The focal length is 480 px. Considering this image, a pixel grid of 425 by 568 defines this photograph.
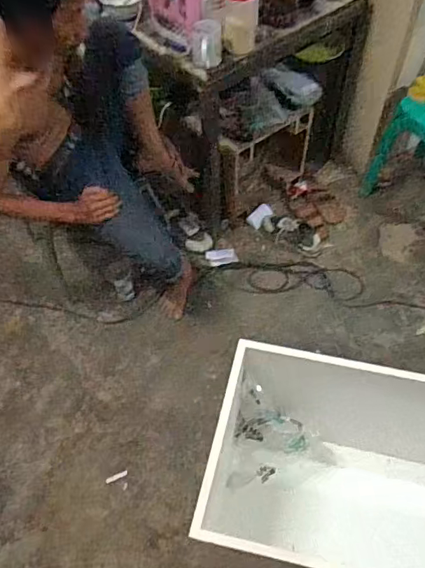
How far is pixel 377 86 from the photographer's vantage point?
1755 mm

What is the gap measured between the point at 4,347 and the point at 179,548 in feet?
2.852

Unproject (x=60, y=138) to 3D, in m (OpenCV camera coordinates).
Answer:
(-0.423, -0.405, 1.348)

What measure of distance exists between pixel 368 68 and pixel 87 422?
5.127 ft

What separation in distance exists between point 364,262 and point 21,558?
1.447m

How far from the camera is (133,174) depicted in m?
1.496

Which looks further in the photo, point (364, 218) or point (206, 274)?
point (364, 218)

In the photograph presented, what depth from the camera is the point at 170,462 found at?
137.8 cm

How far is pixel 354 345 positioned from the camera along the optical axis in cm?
164.4

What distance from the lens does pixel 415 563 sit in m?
1.316

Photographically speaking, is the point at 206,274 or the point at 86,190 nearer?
the point at 86,190

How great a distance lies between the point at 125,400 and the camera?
4.880 ft

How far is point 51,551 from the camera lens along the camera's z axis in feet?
4.140

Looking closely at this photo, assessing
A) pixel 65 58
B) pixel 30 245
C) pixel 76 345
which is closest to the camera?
pixel 65 58

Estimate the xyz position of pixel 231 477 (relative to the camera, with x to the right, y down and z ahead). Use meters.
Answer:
(0.054, 0.534, 1.298)

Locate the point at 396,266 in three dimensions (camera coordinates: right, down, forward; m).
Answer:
(0.679, -0.065, 1.755)

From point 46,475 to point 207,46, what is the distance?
127.8 cm

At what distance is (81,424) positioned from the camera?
4.780ft

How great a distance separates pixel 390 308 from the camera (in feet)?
5.574

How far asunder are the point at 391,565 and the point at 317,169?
1.412m

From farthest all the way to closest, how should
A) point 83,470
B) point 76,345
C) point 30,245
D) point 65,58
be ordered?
1. point 30,245
2. point 76,345
3. point 83,470
4. point 65,58

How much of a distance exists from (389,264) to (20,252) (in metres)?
1.372

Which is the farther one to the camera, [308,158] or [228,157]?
[308,158]
